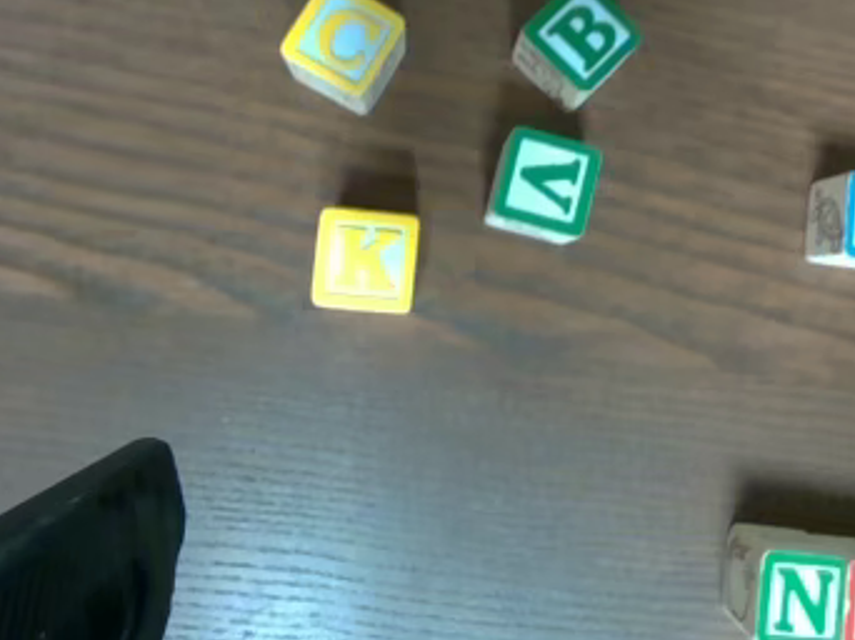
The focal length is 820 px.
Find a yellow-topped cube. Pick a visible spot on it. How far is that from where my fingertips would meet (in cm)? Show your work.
Where the fingertips would meet: at (532, 488), depth ≈ 9.5 cm
Yellow-topped cube: at (366, 258), depth ≈ 25.0 cm
Ahead = object depth − fingertip depth = 25.0 − 9.5 = 15.5 cm
Right of the fingertips ≈ -5.2 cm
Down from the fingertips ≈ -1.6 cm
Distance = √(ahead² + right² + down²) = √(15.5² + (-5.2)² + (-1.6)²) = 16.4 cm
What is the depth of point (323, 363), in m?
0.273
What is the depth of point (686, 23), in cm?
30.6
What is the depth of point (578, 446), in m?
0.283
